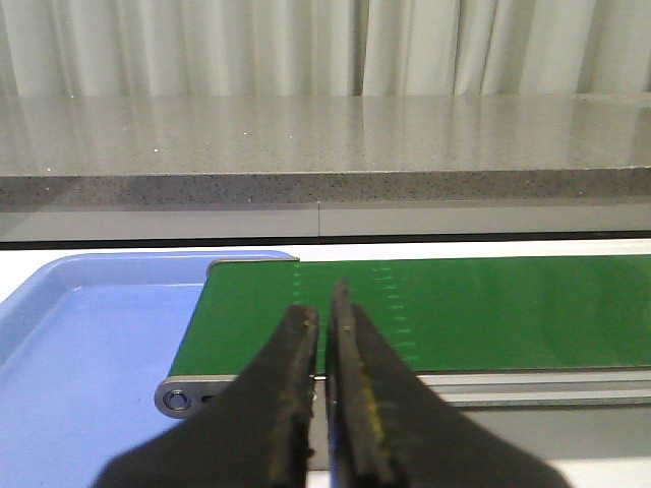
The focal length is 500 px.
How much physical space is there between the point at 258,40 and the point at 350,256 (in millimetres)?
735

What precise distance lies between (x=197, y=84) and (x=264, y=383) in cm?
119.2

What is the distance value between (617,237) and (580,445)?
394 mm

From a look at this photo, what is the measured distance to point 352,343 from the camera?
95mm

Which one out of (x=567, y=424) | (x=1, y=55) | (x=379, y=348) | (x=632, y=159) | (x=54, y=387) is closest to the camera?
(x=379, y=348)

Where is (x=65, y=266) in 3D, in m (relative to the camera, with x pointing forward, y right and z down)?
(0.522, -0.271, 0.047)

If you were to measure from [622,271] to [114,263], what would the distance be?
483mm

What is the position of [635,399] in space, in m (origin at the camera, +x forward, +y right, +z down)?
(0.313, 0.193, 0.111)

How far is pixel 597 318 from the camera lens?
1.163ft

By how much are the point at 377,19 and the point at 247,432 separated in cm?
117.9

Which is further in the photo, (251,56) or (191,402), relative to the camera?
(251,56)

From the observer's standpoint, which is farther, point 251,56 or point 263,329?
point 251,56

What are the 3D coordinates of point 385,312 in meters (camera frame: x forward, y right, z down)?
(0.366, 0.043, 0.067)

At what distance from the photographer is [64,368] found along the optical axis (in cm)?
41.1

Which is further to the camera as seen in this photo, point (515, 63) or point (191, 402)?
point (515, 63)

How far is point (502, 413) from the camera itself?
326 mm

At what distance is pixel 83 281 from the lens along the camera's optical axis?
0.53 metres

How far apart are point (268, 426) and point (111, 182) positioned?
586 millimetres

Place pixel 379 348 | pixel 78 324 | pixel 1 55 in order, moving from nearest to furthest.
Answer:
pixel 379 348, pixel 78 324, pixel 1 55

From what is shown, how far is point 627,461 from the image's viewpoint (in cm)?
32.8

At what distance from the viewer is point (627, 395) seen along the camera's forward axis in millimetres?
312

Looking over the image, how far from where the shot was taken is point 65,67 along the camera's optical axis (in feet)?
3.76

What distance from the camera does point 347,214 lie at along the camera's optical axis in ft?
2.05
